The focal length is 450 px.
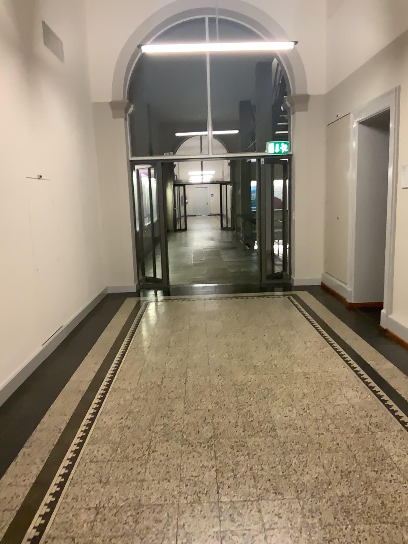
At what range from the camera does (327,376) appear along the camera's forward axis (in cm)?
372

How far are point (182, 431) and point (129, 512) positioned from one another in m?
0.77

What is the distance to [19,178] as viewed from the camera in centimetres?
391

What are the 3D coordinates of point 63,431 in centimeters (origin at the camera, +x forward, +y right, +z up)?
(296, -91, -108)

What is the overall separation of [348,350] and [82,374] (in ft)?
8.02

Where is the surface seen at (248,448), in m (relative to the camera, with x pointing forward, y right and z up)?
(2.70, 0.27, -1.09)

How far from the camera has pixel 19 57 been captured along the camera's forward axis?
4.07m

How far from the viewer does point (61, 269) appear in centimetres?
499

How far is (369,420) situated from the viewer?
2.99 m

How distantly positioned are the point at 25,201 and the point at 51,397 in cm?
172

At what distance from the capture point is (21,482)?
246 cm

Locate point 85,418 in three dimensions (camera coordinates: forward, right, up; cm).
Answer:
(313, -82, -106)

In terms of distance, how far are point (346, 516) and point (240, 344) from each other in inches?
98.4

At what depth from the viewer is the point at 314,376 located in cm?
373

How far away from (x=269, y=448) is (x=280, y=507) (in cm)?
52

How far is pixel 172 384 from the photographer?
3.65 meters

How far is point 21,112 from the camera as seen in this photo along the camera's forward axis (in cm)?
402

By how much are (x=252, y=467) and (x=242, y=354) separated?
1.79 m
